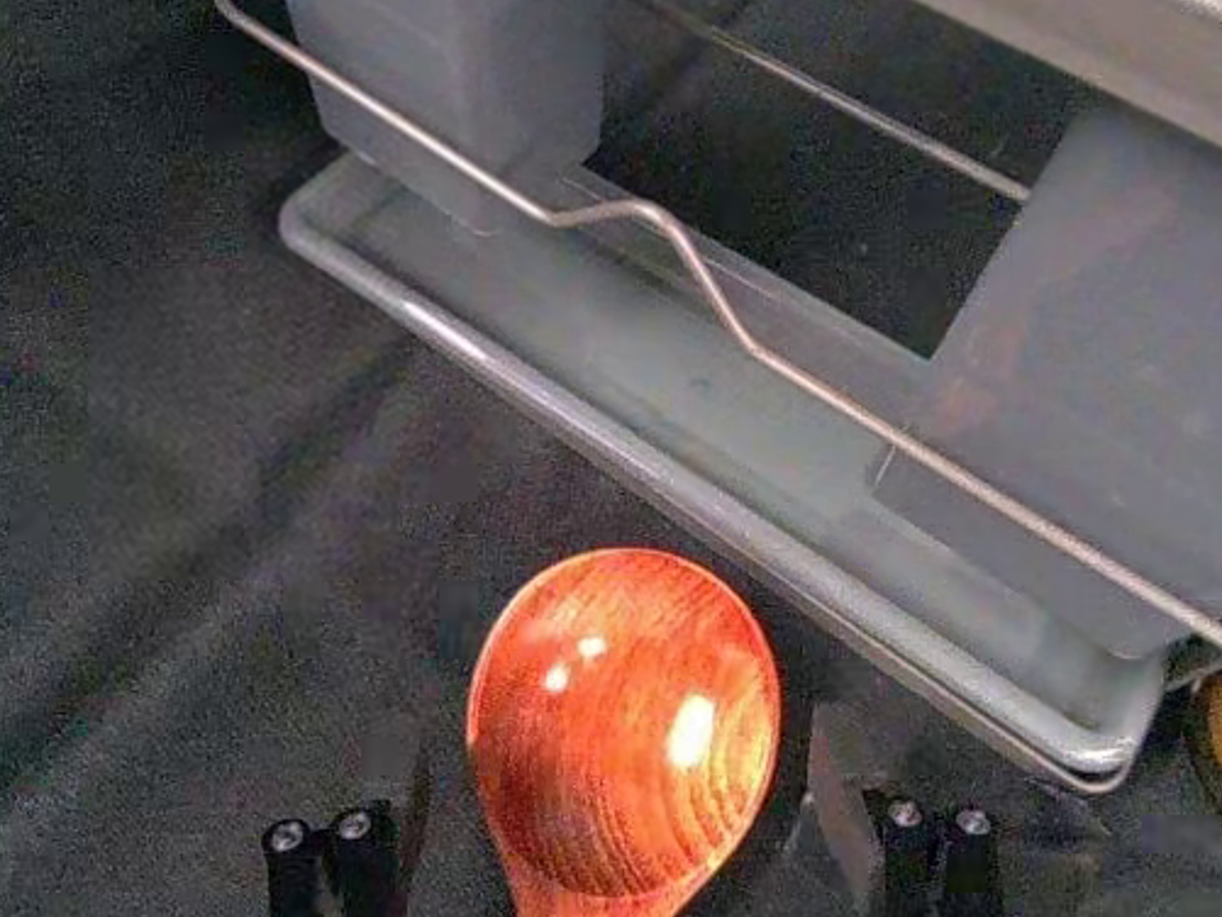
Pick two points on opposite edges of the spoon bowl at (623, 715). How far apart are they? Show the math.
Physical size ≈ 6.1 cm
Edges: (469, 769), (782, 718)
Size in pixels = √((782 - 469)² + (769 - 718)²) = 317 px
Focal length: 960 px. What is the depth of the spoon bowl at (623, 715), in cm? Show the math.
Distance from the camera = focal length × physical size / size in pixels = 960 × 6.1 / 317 = 18.5 cm
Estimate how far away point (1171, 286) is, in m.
0.113
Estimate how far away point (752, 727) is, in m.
0.186
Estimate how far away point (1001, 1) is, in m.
0.092
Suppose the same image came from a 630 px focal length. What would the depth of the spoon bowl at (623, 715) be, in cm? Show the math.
Distance from the camera = focal length × physical size / size in pixels = 630 × 6.1 / 317 = 12.1 cm
